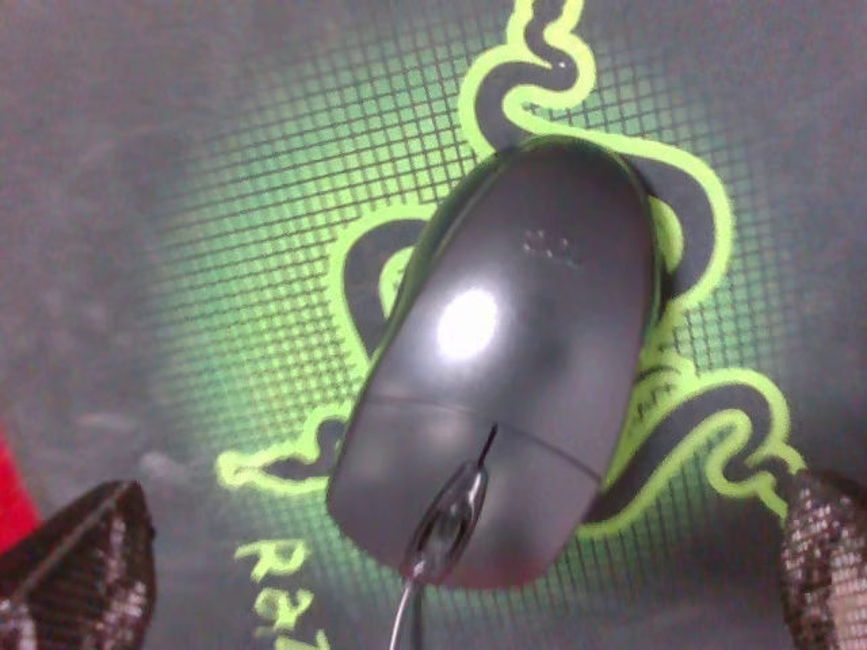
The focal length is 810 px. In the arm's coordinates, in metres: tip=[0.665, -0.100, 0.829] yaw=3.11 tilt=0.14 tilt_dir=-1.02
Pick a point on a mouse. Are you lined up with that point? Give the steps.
Mouse: pixel (489, 413)
Spot straight below the gripper: (472, 406)
Gap right in the picture ≈ 0.004 m
Gap up in the picture ≈ -0.001 m
Picture right, in the arm's axes = (cos(yaw), sin(yaw)) = (cos(3.11), sin(3.11)) = (-1.000, 0.032)
Picture up, in the arm's axes = (-sin(yaw), cos(yaw)) = (-0.032, -1.000)
Move = gap right · picture right + gap up · picture up = 0.004 · (-1.000, 0.032) + (-0.001) · (-0.032, -1.000) = (-0.004, 0.001) m
New position = tip + move = (0.665, -0.100) + (-0.004, 0.001) = (0.661, -0.099) m
Length of the move = √((-0.004)² + 0.001²) = 0.004 m
Lined up (within 0.02 m)? 0.004 < 0.02, so yes
